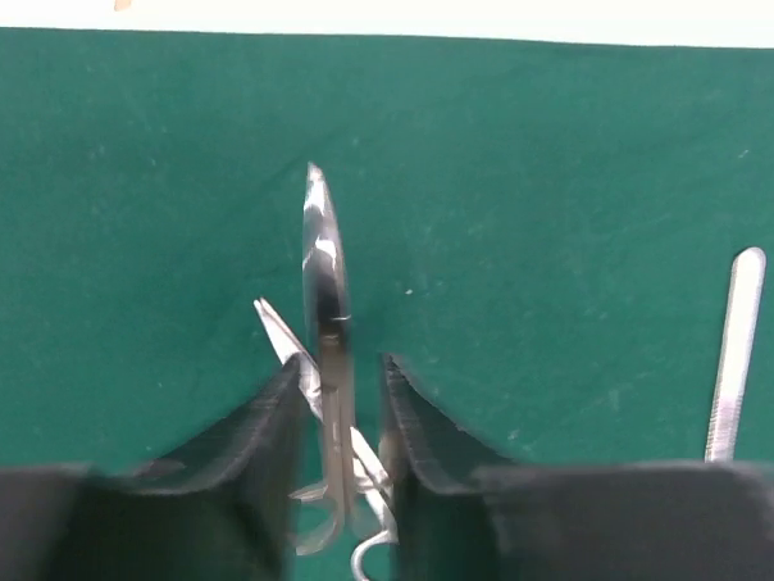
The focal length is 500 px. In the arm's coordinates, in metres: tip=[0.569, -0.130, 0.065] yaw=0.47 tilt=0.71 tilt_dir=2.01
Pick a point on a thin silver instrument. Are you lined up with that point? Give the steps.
Thin silver instrument: at (750, 266)
Spot straight below the gripper: (346, 327)
Gap right in the picture ≈ 0.158 m
Gap up in the picture ≈ 0.023 m
Picture right, in the arm's axes = (cos(yaw), sin(yaw)) = (cos(0.47), sin(0.47)) = (0.892, 0.453)
Picture up, in the arm's axes = (-sin(yaw), cos(yaw)) = (-0.453, 0.892)
Move = gap right × picture right + gap up × picture up = 0.158 × (0.892, 0.453) + 0.023 × (-0.453, 0.892) = (0.131, 0.092) m
Goal = tip + move = (0.569, -0.130) + (0.131, 0.092) = (0.700, -0.038) m
Length of the move = √(0.131² + 0.092²) = 0.160 m
Lined up (within 0.02 m)? 0.160 ≥ 0.02, so no
